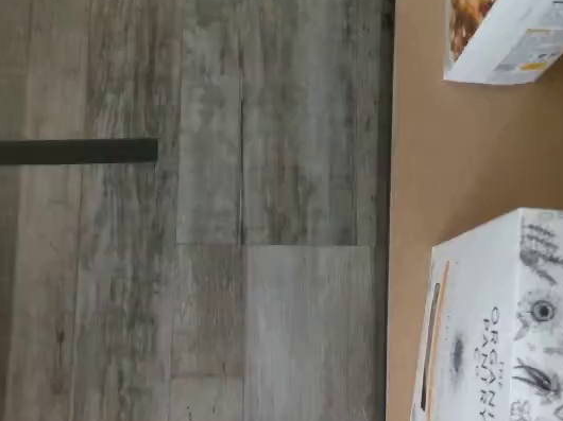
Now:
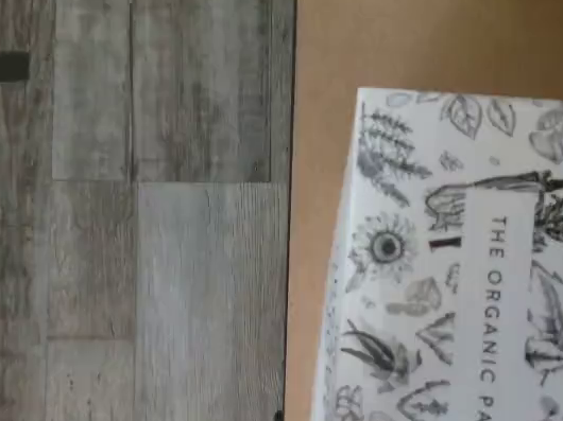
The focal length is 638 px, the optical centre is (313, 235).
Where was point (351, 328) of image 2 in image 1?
[519, 363]
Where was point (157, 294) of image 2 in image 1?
[262, 339]
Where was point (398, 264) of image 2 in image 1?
[551, 322]
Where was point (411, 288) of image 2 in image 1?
[560, 338]
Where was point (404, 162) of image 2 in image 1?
[551, 256]
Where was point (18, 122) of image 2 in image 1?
[148, 196]
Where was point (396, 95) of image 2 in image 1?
[544, 213]
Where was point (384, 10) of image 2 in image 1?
[461, 114]
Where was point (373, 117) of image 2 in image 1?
[529, 227]
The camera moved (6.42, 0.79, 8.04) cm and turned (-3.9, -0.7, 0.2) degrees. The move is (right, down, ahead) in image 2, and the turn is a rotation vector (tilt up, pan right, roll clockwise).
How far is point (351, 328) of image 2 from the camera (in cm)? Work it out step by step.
Same point in image 1: (519, 363)
Lens distortion: small
Corrected for the turn = (519, 363) rotated by (3.9, 0.7, -0.2) degrees = (526, 318)
Shift in x = 526 − 351 = 175 px
Pixels from centre = 526 − 313 = 213 px
Depth = (focal length × move right − pixels from centre × move ahead) / shift = (638 × 6.42 − 213 × 8.04) / 175 = (4095.96 − 1712.52) / 175 = 2383.44 / 175 = 13.6 cm
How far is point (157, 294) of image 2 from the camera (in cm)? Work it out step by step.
Same point in image 1: (262, 339)
Lens distortion: small
Corrected for the turn = (262, 339) rotated by (3.9, 0.7, -0.2) degrees = (271, 295)
Shift in x = 271 − 157 = 114 px
Pixels from centre = 271 − 313 = -42 px
Depth = (focal length × move right − pixels from centre × move ahead) / shift = (638 × 6.42 − (-42) × 8.04) / 114 = (4095.96 − (-337.68)) / 114 = 4433.64 / 114 = 38.9 cm
